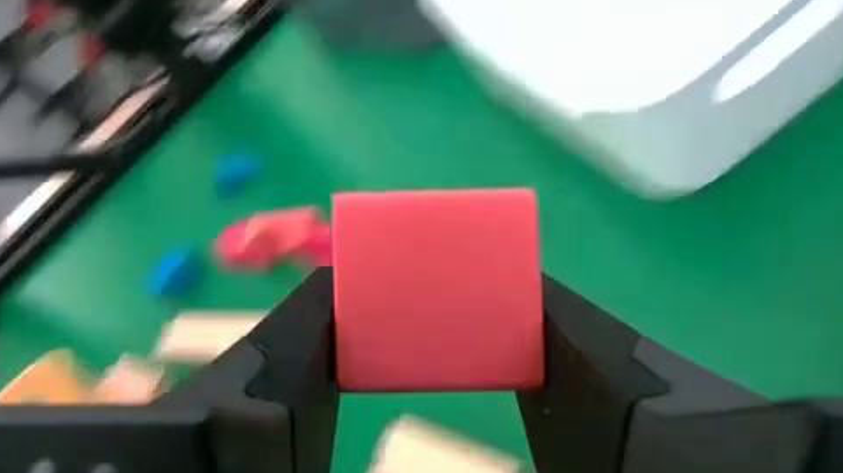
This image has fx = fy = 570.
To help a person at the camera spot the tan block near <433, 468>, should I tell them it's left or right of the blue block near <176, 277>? right
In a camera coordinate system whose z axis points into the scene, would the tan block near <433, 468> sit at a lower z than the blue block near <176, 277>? yes
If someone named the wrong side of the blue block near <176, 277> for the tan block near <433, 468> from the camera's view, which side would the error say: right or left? left
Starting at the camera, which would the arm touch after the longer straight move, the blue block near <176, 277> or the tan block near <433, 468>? the blue block
